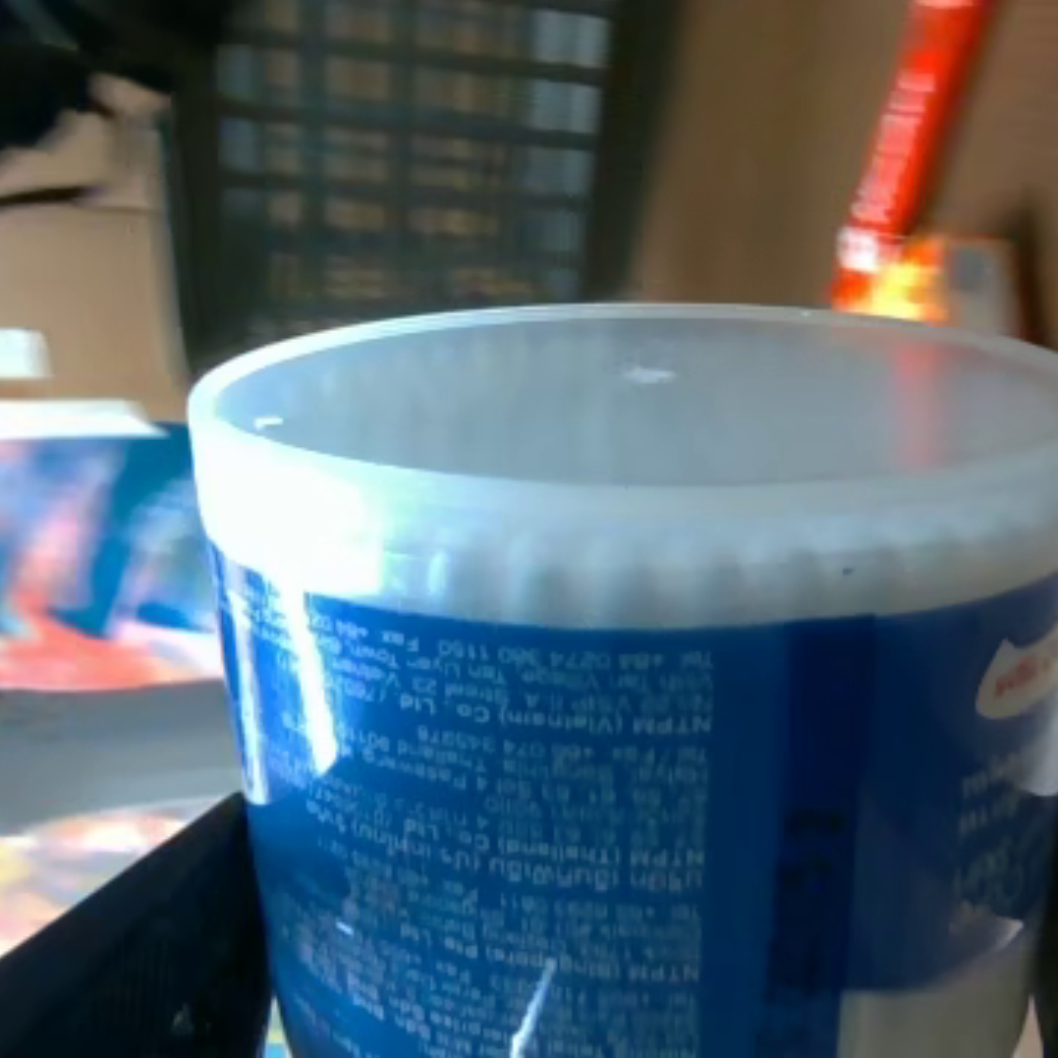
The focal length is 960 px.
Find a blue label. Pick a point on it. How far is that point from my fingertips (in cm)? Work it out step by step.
Where the fingertips would meet: pixel (631, 874), depth ≈ 9.5 cm
Blue label: pixel (626, 838), depth ≈ 6.2 cm
Forward = object depth - fingertip depth = 6.2 - 9.5 = -3.3 cm
Right of the fingertips ≈ 0.0 cm
Down from the fingertips ≈ -1.4 cm
Straight-line distance = sqrt(forward^2 + right^2 + down^2) = sqrt((-3.3)^2 + 0.0^2 + (-1.4)^2) = 3.6 cm
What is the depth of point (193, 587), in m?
1.08
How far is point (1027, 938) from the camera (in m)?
0.08
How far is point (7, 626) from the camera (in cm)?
106.4
